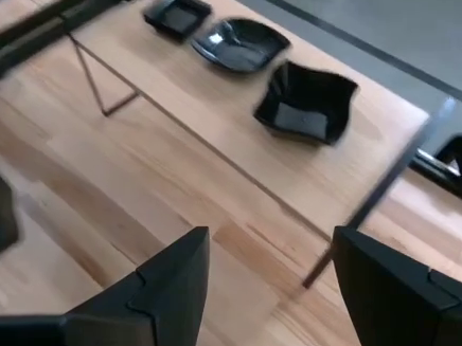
[INFO] the square black mini plate @ <177, 15> depth (from camera): 0.423 m
[INFO] lateral gap to the square black mini plate @ <177, 15>: Left 0.094 m
[INFO] Tool tip up/down in camera frame to the square black mini plate @ <177, 15>: Up
